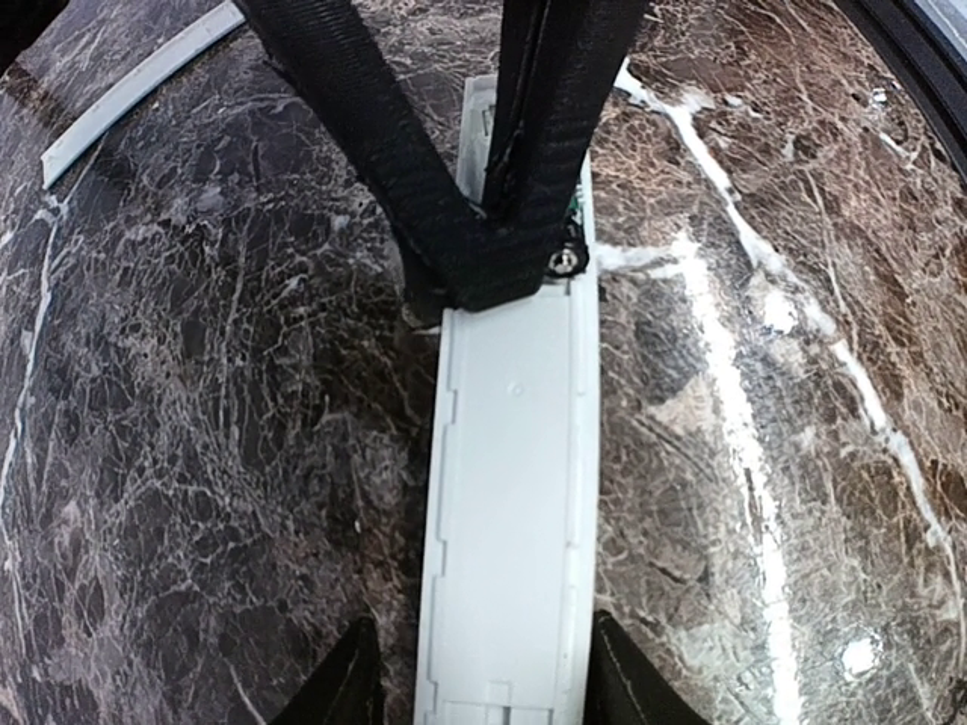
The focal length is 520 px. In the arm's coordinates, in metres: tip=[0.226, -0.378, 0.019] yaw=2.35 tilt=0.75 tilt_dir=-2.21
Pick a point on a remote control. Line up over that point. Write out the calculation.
Remote control: pixel (506, 515)
Going straight down, the gripper lands at: (483, 639)
Offset right in the image ≈ 0.007 m
Offset up in the image ≈ 0.024 m
Image right, in the arm's axes = (cos(yaw), sin(yaw)) = (cos(2.35), sin(2.35)) = (-0.703, 0.711)
Image up, in the arm's axes = (-sin(yaw), cos(yaw)) = (-0.711, -0.703)
Move = offset right × image right + offset up × image up = 0.007 × (-0.703, 0.711) + 0.024 × (-0.711, -0.703) = (-0.022, -0.012) m
Target = tip + move = (0.226, -0.378) + (-0.022, -0.012) = (0.204, -0.390) m
Distance to move = √((-0.022)² + (-0.012)²) = 0.025 m
Lined up before the move (within 0.02 m)? 0.025 ≥ 0.02, so no
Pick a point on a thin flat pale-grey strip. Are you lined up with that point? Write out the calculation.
Thin flat pale-grey strip: pixel (138, 91)
Going straight down, the gripper lands at: (483, 639)
Offset right in the image ≈ -0.149 m
Offset up in the image ≈ 0.194 m
Image right, in the arm's axes = (cos(yaw), sin(yaw)) = (cos(2.35), sin(2.35)) = (-0.703, 0.711)
Image up, in the arm's axes = (-sin(yaw), cos(yaw)) = (-0.711, -0.703)
Move = offset right × image right + offset up × image up = -0.149 × (-0.703, 0.711) + 0.194 × (-0.711, -0.703) = (-0.033, -0.242) m
Target = tip + move = (0.226, -0.378) + (-0.033, -0.242) = (0.193, -0.620) m
Distance to move = √((-0.033)² + (-0.242)²) = 0.244 m
Lined up (within 0.02 m)? 0.244 ≥ 0.02, so no
